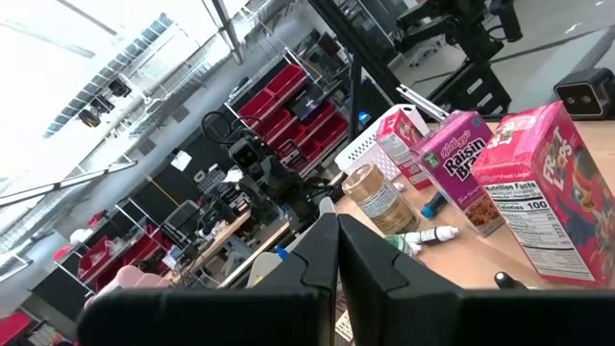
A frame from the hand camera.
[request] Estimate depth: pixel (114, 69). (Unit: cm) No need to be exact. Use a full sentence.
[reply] Along the camera's viewing axis, pixel (114, 69) is 369 centimeters out.
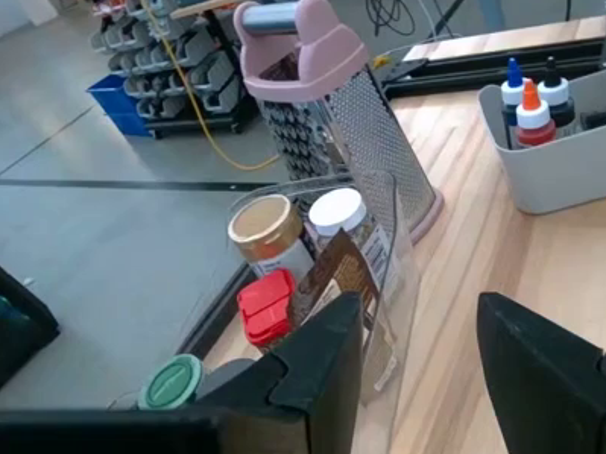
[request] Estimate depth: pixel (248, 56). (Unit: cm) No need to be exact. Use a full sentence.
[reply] Along the camera's viewing axis, pixel (248, 56) is 47 centimeters out.
